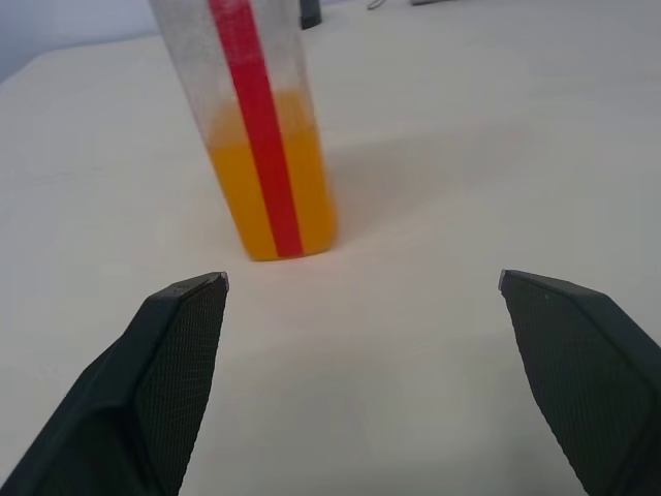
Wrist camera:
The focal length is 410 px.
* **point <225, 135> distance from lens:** 14.9cm
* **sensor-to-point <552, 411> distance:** 8.0cm
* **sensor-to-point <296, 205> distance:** 16.7cm
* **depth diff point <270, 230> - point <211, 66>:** 3.7cm
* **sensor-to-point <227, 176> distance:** 15.8cm
